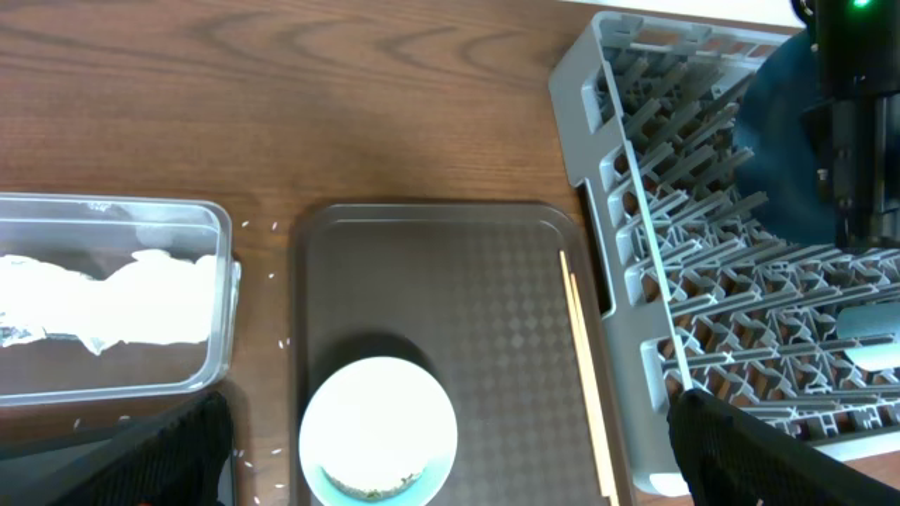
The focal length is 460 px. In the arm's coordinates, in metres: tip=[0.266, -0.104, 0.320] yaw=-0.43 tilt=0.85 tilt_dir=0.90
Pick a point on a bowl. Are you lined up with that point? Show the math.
Bowl: pixel (376, 430)
Where the gripper would land if it went straight down: (350, 420)
Error right in the image ≈ 0.022 m
Error up in the image ≈ -0.007 m
Image right, in the arm's axes = (cos(yaw), sin(yaw)) = (cos(-0.43), sin(-0.43)) = (0.909, -0.417)
Image up, in the arm's axes = (-sin(yaw), cos(yaw)) = (0.417, 0.909)
Move = error right × image right + error up × image up = 0.022 × (0.909, -0.417) + (-0.007) × (0.417, 0.909) = (0.017, -0.016) m
Target = tip + move = (0.266, -0.104) + (0.017, -0.016) = (0.283, -0.120) m
Length of the move = √(0.017² + (-0.016)²) = 0.023 m
Lined up (within 0.02 m)? 0.023 ≥ 0.02, so no
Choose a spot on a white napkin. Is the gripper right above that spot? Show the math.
White napkin: pixel (114, 294)
Where the gripper would land if it went straight down: (350, 420)
Error right in the image ≈ -0.188 m
Error up in the image ≈ 0.088 m
Image right, in the arm's axes = (cos(yaw), sin(yaw)) = (cos(-0.43), sin(-0.43)) = (0.909, -0.417)
Image up, in the arm's axes = (-sin(yaw), cos(yaw)) = (0.417, 0.909)
Move = error right × image right + error up × image up = -0.188 × (0.909, -0.417) + 0.088 × (0.417, 0.909) = (-0.134, 0.158) m
Target = tip + move = (0.266, -0.104) + (-0.134, 0.158) = (0.132, 0.054) m
Length of the move = √((-0.134)² + 0.158²) = 0.207 m
Lined up (within 0.02 m)? 0.207 ≥ 0.02, so no
